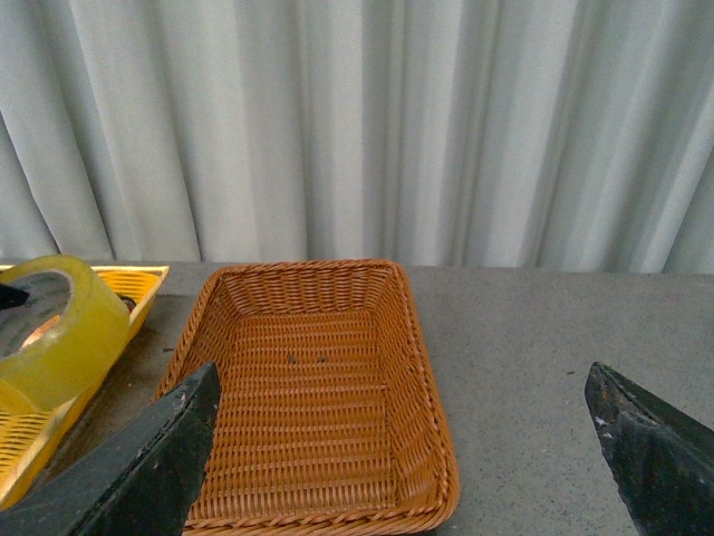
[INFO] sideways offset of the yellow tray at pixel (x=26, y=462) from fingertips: left: 0.264 metres
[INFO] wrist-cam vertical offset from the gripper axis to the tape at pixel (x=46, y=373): down: 0.145 metres
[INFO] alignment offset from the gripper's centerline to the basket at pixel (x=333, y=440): left: 0.031 metres, down: 0.260 metres
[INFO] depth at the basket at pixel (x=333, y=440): 0.399 metres
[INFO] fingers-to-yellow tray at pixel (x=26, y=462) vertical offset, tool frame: down: 0.227 metres
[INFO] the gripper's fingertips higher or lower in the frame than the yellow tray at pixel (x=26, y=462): higher
